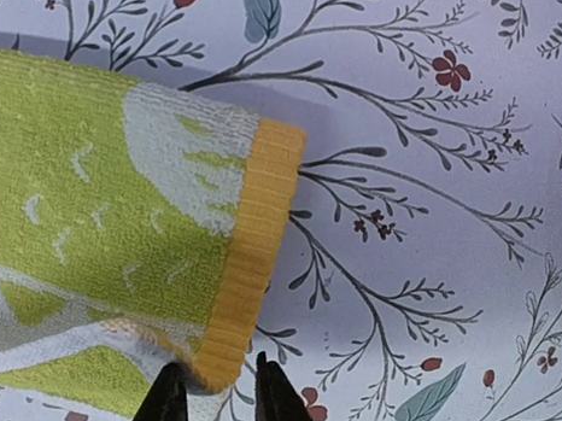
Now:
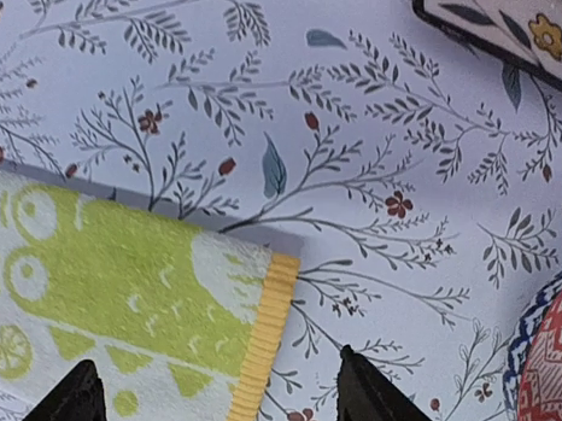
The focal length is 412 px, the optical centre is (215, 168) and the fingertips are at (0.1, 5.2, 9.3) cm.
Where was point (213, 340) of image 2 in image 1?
[161, 266]
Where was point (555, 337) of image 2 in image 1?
out of view
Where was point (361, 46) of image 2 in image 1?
out of view
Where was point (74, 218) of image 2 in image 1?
out of view
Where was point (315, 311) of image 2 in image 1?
[327, 231]
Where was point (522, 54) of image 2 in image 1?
out of view
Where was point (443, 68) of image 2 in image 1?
out of view
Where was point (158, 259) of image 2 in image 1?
[70, 134]
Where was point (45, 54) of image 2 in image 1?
out of view
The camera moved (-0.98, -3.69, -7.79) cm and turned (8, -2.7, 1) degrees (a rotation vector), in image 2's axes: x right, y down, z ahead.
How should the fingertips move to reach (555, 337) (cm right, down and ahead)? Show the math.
In image 1: out of view, so can't triangulate
Depth by eye ≈ 13.5 cm
Right of the camera ≈ 15.9 cm
Down from the camera ≈ 7.9 cm
Offset = (right, down, depth) - fingertips = (15.9, 7.9, 13.5) - (0.1, 5.2, 9.3) = (15.8, 2.7, 4.2) cm
Between the fingers? no
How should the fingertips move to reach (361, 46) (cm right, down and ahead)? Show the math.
In image 1: out of view, so can't triangulate
Depth by eye ≈ 21.4 cm
Right of the camera ≈ 8.1 cm
Down from the camera ≈ -6.8 cm
Offset = (right, down, depth) - fingertips = (8.1, -6.8, 21.4) - (0.1, 5.2, 9.3) = (8.0, -12.0, 12.1) cm
Between the fingers? no
